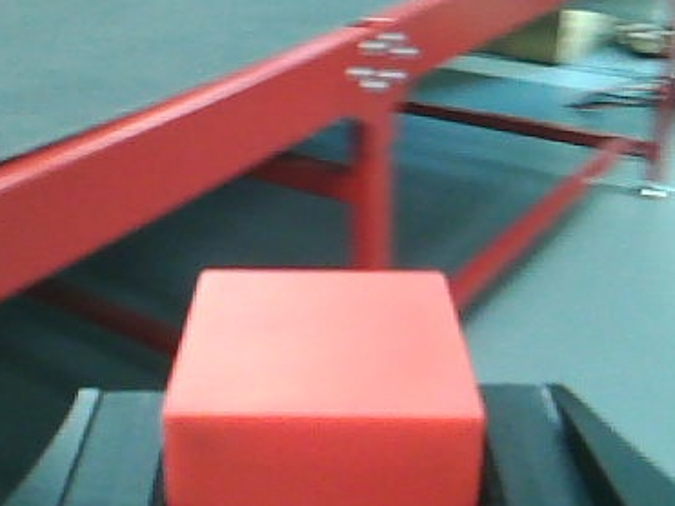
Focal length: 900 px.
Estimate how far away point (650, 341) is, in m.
2.163
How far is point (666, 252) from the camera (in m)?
2.712
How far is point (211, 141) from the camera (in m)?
0.937
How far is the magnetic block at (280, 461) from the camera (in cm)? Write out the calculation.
Real size ~ 3.5 cm
Opposite edges: (164, 461), (483, 461)
Size in the image = 483 - 164 = 319 px
Depth = focal length * real size / size in the image = 900 * 3.5 / 319 = 9.9 cm
